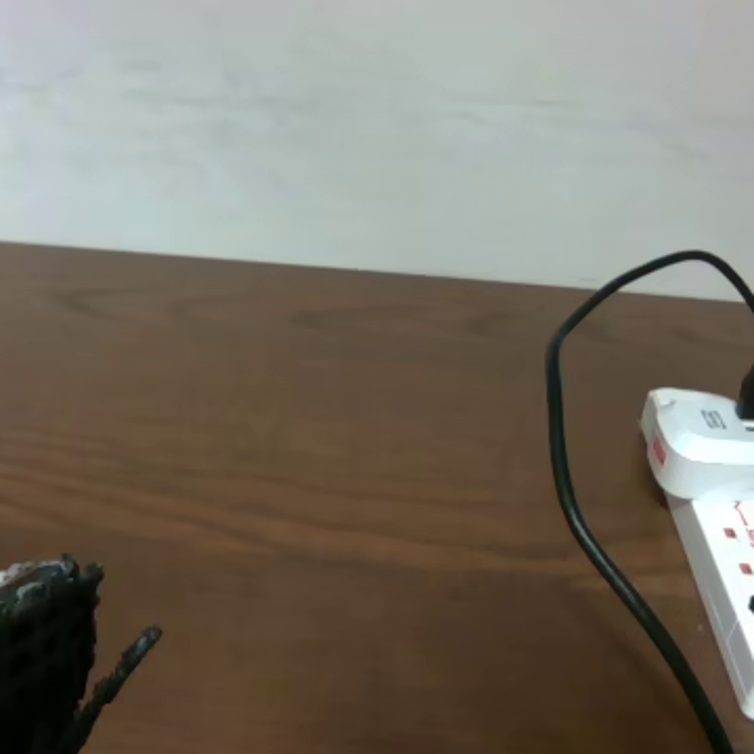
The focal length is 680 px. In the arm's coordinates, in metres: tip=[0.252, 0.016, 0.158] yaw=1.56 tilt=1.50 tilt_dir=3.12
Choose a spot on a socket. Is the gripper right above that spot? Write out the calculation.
Socket: at (740, 566)
Going straight down, the gripper lands: below the picture
Gap right in the picture ≈ 0.145 m
Gap up in the picture ≈ 0.154 m
Picture right, in the arm's axes = (cos(yaw), sin(yaw)) = (cos(1.56), sin(1.56)) = (0.011, 1.000)
Picture up, in the arm's axes = (-sin(yaw), cos(yaw)) = (-1.000, 0.011)
Move = gap right × picture right + gap up × picture up = 0.145 × (0.011, 1.000) + 0.154 × (-1.000, 0.011) = (-0.152, 0.147) m
New position = tip + move = (0.252, 0.016) + (-0.152, 0.147) = (0.100, 0.163) m
Distance to move = √((-0.152)² + 0.147²) = 0.211 m
Lined up (within 0.02 m)? 0.211 ≥ 0.02, so no
